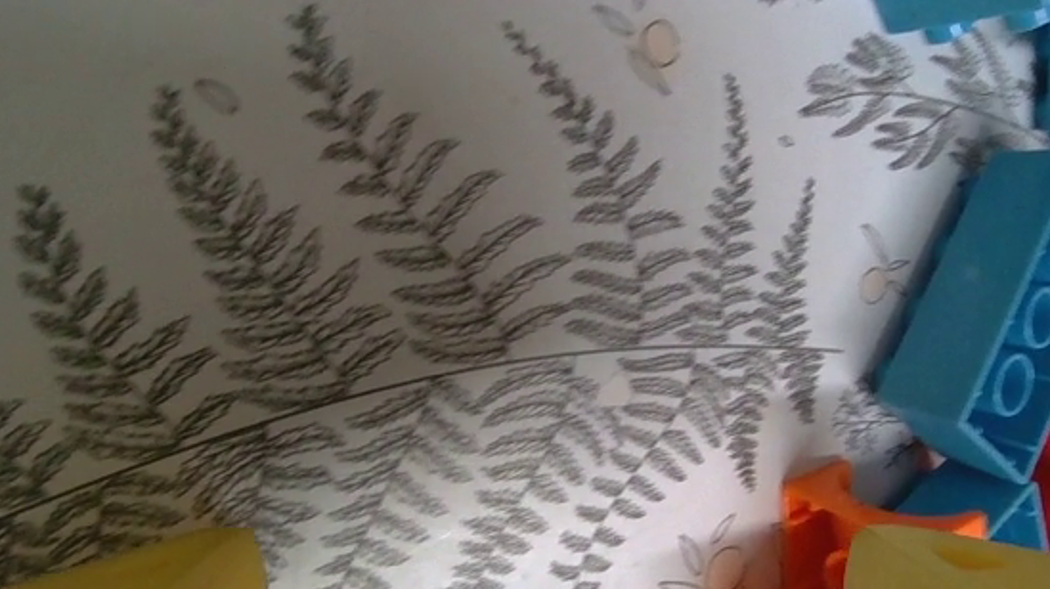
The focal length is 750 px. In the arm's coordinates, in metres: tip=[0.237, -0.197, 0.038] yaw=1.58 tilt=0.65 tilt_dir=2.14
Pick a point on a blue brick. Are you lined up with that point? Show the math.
Blue brick: at (978, 370)
Where the gripper would land if lowered straight down: (488, 488)
Gap right in the image ~ 0.092 m
Gap up in the image ~ 0.010 m
Image right, in the arm's axes = (cos(yaw), sin(yaw)) = (cos(1.58), sin(1.58)) = (-0.009, 1.000)
Image up, in the arm's axes = (-sin(yaw), cos(yaw)) = (-1.000, -0.009)
Move = gap right * image right + gap up * image up = 0.092 * (-0.009, 1.000) + 0.010 * (-1.000, -0.009) = (-0.011, 0.092) m
Goal = tip + move = (0.237, -0.197) + (-0.011, 0.092) = (0.226, -0.105) m
Distance to move = sqrt((-0.011)**2 + 0.092**2) = 0.093 m
Lined up (within 0.02 m)? 0.093 >= 0.02, so no
